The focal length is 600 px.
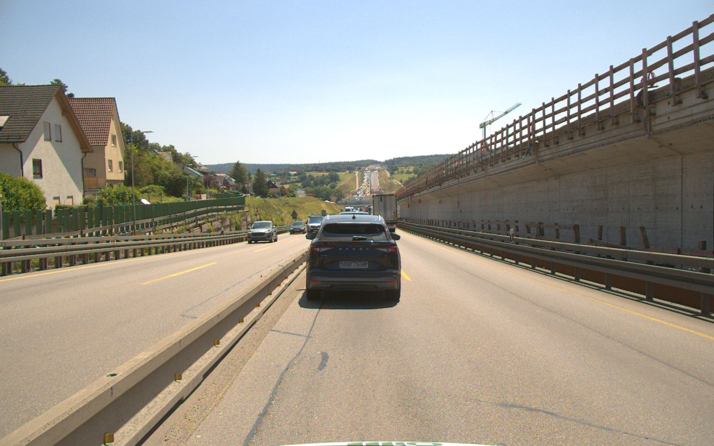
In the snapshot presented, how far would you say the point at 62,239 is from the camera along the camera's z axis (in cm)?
1975

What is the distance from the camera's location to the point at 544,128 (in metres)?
25.5

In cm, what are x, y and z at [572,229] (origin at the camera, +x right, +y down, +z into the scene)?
(905, 41, 2594)

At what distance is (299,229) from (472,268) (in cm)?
5352

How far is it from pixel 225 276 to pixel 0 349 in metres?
12.9

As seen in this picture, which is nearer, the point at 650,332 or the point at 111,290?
the point at 650,332

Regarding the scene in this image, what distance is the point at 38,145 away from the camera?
1750 inches

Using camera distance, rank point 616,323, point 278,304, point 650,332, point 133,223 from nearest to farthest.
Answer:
point 650,332
point 616,323
point 278,304
point 133,223

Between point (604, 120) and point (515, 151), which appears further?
point (515, 151)

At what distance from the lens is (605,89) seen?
19.6m

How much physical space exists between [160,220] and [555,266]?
23614mm

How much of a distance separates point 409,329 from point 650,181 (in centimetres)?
1382

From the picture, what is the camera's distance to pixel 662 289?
13.3 meters

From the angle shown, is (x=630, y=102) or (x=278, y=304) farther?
(x=630, y=102)

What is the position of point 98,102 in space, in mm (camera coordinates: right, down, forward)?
(-29176, -12335, 66320)

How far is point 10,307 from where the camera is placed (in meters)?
4.00

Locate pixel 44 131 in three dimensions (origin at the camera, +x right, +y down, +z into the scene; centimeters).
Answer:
(-2417, -638, 4550)

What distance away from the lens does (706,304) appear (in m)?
10.4

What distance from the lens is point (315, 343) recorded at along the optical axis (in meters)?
7.42

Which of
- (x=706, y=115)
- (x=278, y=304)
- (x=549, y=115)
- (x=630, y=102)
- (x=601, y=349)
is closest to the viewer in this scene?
(x=601, y=349)

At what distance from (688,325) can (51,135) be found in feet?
159

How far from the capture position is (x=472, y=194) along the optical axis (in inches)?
1861

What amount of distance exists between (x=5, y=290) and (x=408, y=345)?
466 centimetres
